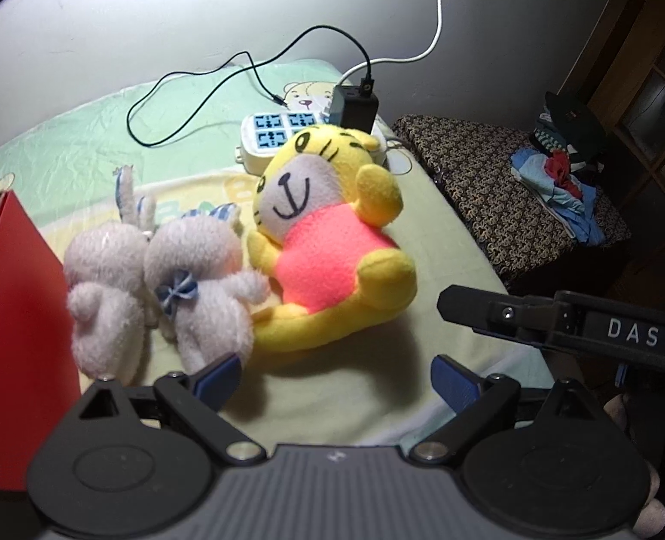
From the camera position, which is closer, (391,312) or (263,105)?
(391,312)

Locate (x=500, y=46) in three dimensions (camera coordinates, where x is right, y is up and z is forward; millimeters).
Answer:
(445, 609, 613)

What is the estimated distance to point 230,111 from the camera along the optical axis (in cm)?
40.3

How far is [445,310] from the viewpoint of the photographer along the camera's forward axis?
0.479 feet

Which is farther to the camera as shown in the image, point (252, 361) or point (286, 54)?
point (286, 54)

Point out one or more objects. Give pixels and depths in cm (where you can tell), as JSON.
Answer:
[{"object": "patterned side table", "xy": [501, 183], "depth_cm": 63.4}, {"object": "pink shirt", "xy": [325, 248], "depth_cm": 21.0}, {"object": "black charger", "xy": [355, 108], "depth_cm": 28.4}, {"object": "red box", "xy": [24, 338]}]

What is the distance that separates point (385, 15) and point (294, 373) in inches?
26.28

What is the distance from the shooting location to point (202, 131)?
371 millimetres

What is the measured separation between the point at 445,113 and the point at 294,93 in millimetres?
532

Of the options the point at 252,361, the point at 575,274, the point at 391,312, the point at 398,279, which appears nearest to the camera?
the point at 398,279

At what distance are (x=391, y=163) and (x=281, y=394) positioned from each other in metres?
0.303

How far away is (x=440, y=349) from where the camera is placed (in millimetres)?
260

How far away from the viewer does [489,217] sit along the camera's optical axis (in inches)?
21.97

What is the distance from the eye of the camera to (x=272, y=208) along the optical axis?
0.787ft

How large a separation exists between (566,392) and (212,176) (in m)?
0.353

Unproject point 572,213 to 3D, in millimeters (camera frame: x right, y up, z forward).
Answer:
(557, 136, 583)

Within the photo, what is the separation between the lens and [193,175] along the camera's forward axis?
12.65 inches

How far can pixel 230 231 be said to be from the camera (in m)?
0.219
